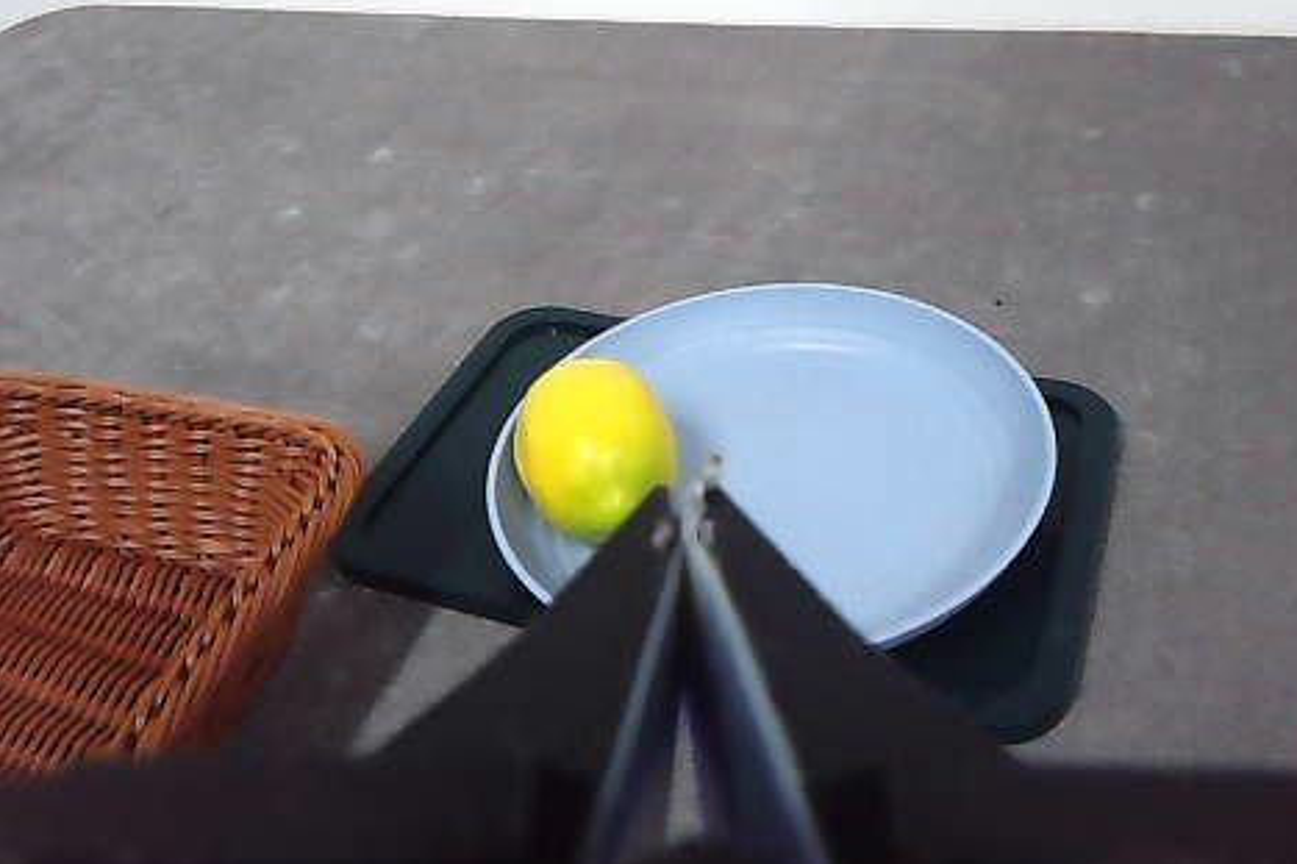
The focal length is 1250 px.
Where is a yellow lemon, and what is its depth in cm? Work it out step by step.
Location: (592, 443)
Endpoints: (529, 496), (650, 389)
Size in the image = sqrt((650 - 529)^2 + (496 - 389)^2) = 162 px
Real size ≈ 5.5 cm
Depth = focal length * real size / size in the image = 1250 * 5.5 / 162 = 42.4 cm
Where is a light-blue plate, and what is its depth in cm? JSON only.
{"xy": [887, 448], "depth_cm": 46.2}
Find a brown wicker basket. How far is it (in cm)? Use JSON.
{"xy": [26, 562], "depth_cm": 46.8}
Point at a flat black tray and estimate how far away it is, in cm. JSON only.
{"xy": [429, 476], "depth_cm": 49.2}
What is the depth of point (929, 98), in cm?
71.3
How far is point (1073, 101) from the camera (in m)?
0.690
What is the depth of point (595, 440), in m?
0.418
